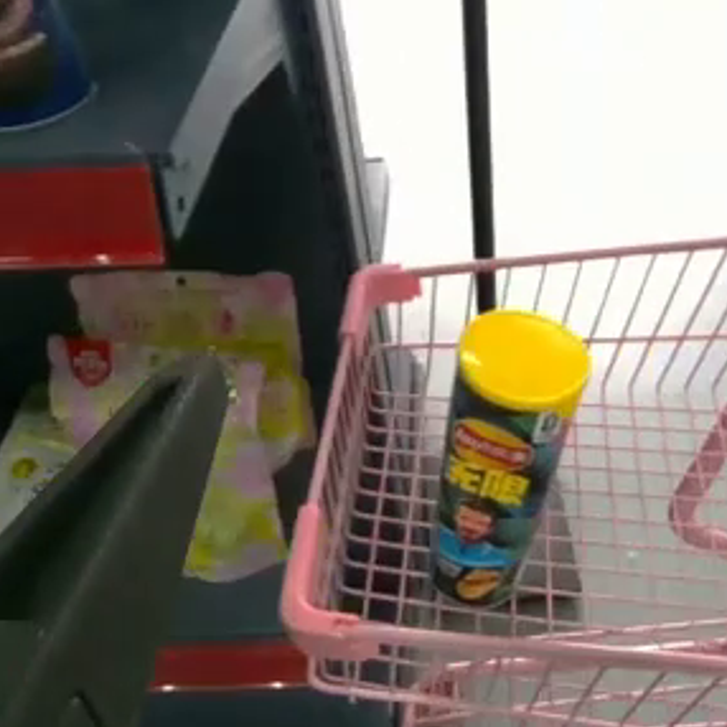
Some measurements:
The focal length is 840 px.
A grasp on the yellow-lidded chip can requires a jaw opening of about six centimetres.
